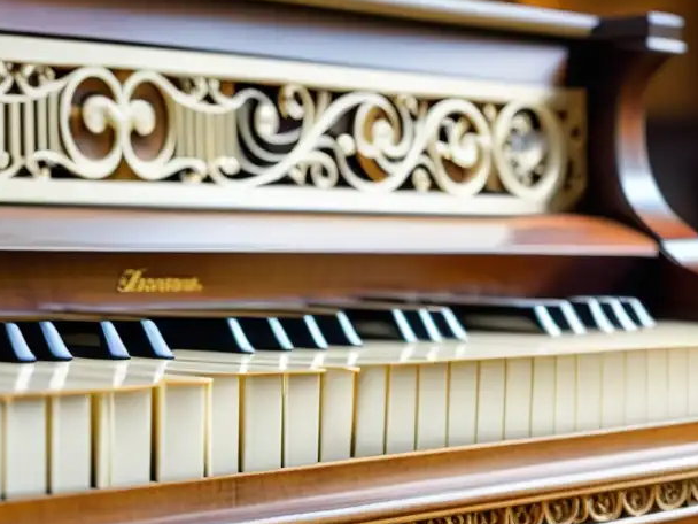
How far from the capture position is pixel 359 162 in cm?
184

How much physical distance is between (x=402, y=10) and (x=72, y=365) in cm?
82

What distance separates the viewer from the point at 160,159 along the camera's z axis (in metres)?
1.59

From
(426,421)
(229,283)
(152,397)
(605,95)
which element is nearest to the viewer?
(152,397)

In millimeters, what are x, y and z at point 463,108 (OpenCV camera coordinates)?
(152, -204, 1924)

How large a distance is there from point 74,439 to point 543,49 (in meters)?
1.20

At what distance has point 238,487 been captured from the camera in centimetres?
113

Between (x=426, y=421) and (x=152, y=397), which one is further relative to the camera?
(x=426, y=421)

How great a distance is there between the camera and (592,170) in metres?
2.10

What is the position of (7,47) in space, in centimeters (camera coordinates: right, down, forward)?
(-35, -22, 145)

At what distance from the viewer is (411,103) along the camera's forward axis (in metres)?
1.86

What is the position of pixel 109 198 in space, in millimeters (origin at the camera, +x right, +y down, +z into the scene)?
(-258, -69, 1538)

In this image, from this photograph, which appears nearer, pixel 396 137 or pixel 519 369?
pixel 519 369

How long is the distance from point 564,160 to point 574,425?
690mm

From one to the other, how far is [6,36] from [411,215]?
608 mm

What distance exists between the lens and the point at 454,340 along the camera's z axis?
153 centimetres

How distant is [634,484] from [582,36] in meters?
0.81

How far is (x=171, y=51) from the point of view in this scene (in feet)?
5.26

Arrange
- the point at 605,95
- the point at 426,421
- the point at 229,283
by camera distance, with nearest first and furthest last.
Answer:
1. the point at 426,421
2. the point at 229,283
3. the point at 605,95

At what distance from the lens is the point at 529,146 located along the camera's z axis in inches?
79.6

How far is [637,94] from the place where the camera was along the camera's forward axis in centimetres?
208

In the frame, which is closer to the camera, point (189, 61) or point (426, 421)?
point (426, 421)

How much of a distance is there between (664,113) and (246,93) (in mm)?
4457
